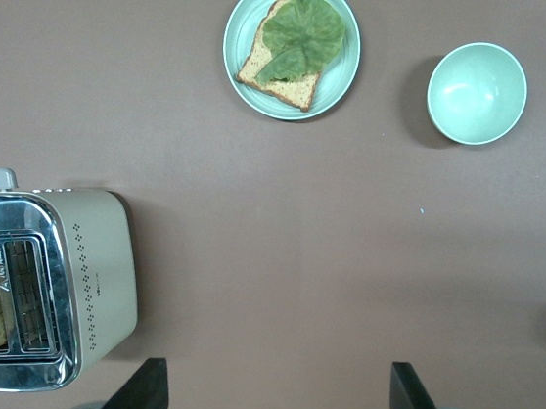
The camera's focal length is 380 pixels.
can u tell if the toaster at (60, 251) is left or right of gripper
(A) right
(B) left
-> (B) left
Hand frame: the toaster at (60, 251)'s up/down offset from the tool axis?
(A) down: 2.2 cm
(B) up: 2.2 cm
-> (B) up: 2.2 cm
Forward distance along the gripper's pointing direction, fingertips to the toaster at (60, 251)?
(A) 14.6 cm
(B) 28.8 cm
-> (B) 28.8 cm
